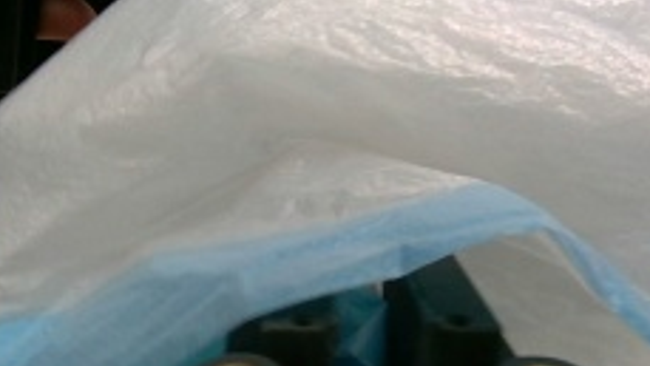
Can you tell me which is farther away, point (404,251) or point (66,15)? point (66,15)
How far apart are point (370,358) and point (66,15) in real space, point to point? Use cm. 12.8
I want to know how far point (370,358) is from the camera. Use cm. 8.9
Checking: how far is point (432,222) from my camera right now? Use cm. 8.6
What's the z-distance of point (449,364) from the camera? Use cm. 7.1
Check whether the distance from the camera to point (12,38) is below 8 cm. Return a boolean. False
